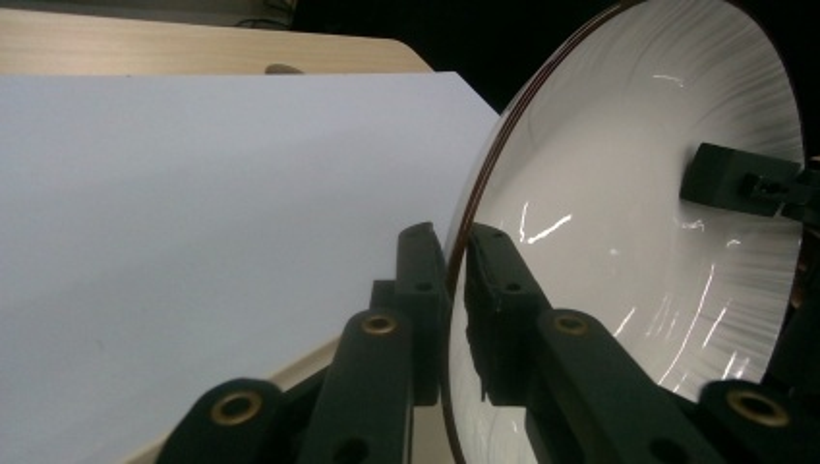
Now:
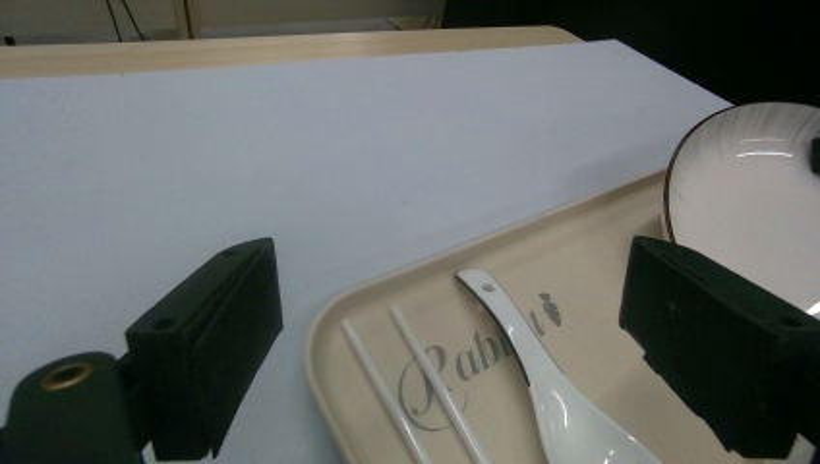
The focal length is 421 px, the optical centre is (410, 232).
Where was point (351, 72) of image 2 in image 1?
[87, 100]
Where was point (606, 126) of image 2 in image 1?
[417, 190]
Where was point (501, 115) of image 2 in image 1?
[296, 176]
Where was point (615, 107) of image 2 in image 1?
[434, 163]
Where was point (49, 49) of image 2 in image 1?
out of view
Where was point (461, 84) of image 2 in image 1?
[254, 126]
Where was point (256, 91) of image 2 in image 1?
out of view
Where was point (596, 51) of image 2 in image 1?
[431, 84]
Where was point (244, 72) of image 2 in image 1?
out of view
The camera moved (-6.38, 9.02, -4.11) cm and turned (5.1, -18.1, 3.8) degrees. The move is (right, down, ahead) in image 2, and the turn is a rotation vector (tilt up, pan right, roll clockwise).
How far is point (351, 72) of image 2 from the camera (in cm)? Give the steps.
Match in image 1: (87, 100)
Lens distortion: small
Corrected for the turn = (87, 100) rotated by (-5.1, 18.1, -3.8) degrees = (261, 172)
Parallax in y = 172 - 72 = 100 px
Pixels from centre = 172 - 232 = -60 px
Depth = (focal length × move down - pixels from centre × move ahead) / parallax = (421 × 9.02 - (-60) × (-4.11)) / 100 = (3797.42 - 246.6) / 100 = 3550.82 / 100 = 35.5 cm
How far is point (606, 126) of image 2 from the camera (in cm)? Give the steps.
Match in image 1: (417, 190)
Lens distortion: small
Corrected for the turn = (417, 190) rotated by (-5.1, 18.1, -3.8) degrees = (553, 222)
Parallax in y = 222 - 126 = 96 px
Pixels from centre = 222 - 232 = -10 px
Depth = (focal length × move down - pixels from centre × move ahead) / parallax = (421 × 9.02 - (-10) × (-4.11)) / 96 = (3797.42 - 41.1) / 96 = 3756.32 / 96 = 39.1 cm
